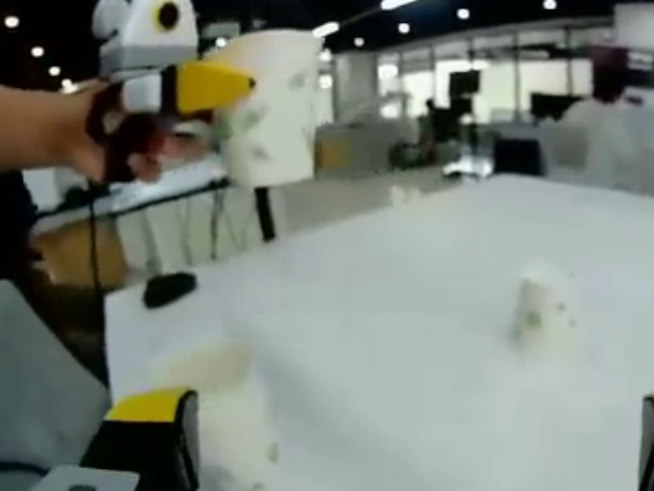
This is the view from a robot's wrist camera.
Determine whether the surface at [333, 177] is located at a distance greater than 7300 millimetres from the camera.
No.

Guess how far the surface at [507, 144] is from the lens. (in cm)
418.4 centimetres.

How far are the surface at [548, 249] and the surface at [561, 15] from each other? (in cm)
576.6 centimetres.

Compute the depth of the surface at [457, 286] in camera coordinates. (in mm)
492 millimetres.

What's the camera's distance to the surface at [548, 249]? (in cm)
55.6 centimetres.

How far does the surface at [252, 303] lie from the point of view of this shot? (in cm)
53.4 centimetres.

